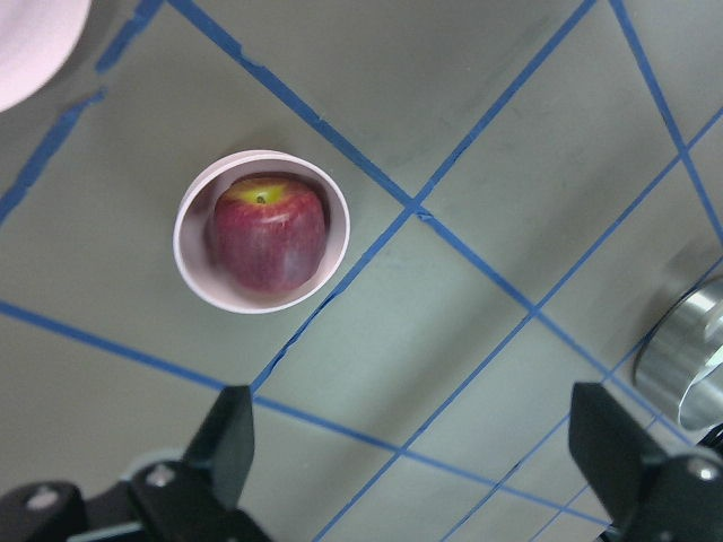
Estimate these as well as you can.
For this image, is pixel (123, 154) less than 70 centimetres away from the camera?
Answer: yes
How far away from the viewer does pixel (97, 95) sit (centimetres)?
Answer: 32.2 centimetres
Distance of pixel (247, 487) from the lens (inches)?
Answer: 22.2 inches
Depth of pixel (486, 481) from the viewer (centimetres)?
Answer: 76.5 centimetres
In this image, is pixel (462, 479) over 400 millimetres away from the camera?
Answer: yes
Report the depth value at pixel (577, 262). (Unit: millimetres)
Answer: 593 millimetres
